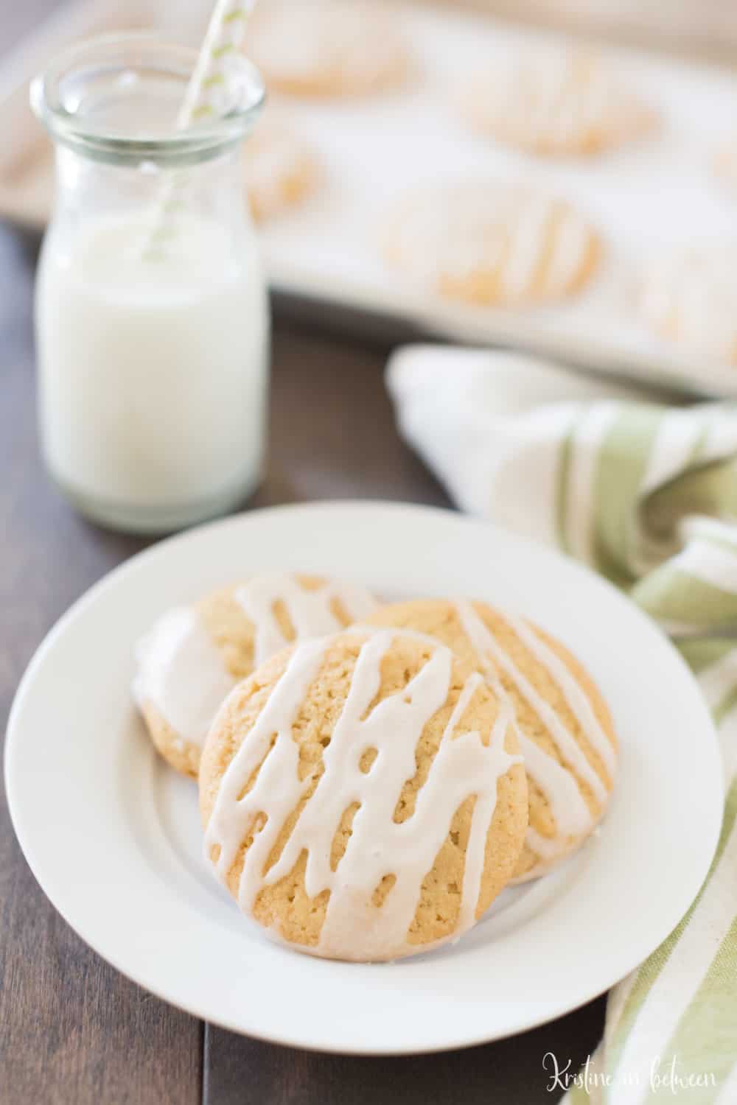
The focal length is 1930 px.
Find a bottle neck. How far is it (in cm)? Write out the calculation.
Location: (148, 191)
Edge pixels: (57, 189), (245, 194)
Apparent size = √((245 − 57)² + (194 − 189)²) = 188 px
Actual size ≈ 5.1 cm
Distance = focal length × actual size / apparent size = 1930 × 5.1 / 188 = 52.4 cm
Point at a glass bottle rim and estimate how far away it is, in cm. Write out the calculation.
Location: (125, 68)
Edge pixels: (30, 88), (260, 110)
Apparent size = √((260 − 30)² + (110 − 88)²) = 231 px
Actual size ≈ 6.0 cm
Distance = focal length × actual size / apparent size = 1930 × 6.0 / 231 = 50.1 cm
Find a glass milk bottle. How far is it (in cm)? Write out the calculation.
Location: (150, 291)
Edge pixels: (137, 34), (159, 530)
Apparent size = √((159 − 137)² + (530 − 34)²) = 496 px
Actual size ≈ 13.7 cm
Distance = focal length × actual size / apparent size = 1930 × 13.7 / 496 = 53.3 cm
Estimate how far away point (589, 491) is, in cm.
56.1
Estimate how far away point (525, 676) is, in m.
0.470
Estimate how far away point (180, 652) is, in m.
0.483
